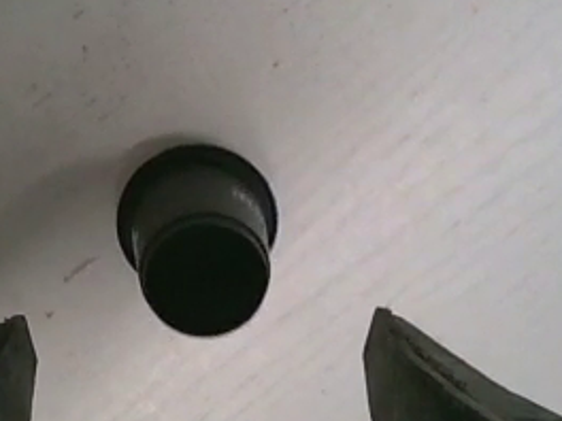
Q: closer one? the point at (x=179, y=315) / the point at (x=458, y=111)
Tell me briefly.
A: Should be the point at (x=179, y=315).
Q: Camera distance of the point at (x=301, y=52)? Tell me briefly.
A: 7.6 inches or so.
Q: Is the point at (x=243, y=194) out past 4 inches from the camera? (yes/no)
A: Yes
